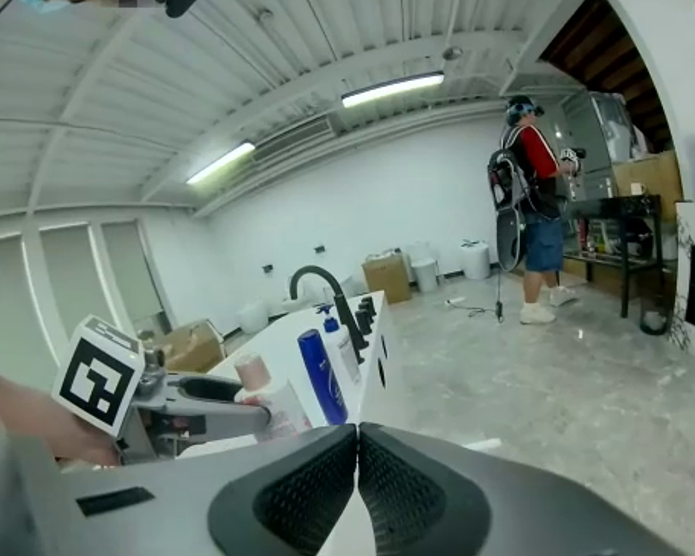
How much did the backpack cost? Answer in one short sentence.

The photo can't show what the backpack cost.

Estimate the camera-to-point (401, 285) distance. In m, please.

around 3.14 meters

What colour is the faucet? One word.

Black

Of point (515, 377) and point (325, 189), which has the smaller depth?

point (515, 377)

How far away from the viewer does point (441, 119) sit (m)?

around 3.19 meters

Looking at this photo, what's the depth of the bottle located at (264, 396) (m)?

around 0.20 meters

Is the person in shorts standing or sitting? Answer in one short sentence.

The person is standing.

